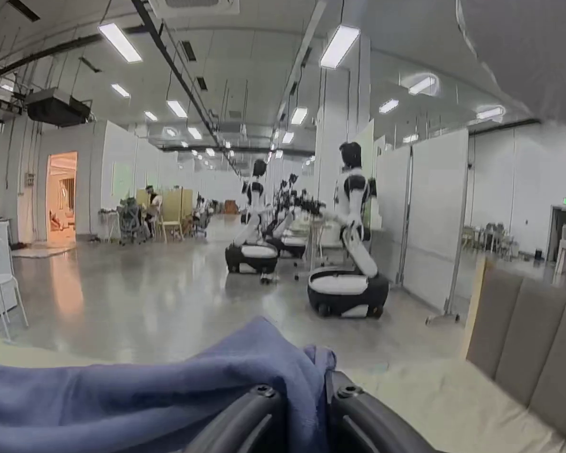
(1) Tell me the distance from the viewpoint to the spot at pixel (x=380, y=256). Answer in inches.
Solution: 142.4 in
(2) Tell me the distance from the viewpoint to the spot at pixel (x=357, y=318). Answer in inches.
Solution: 87.8 in
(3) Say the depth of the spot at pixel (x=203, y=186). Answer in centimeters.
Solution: 802.4 cm
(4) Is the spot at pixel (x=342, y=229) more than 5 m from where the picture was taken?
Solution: Nope
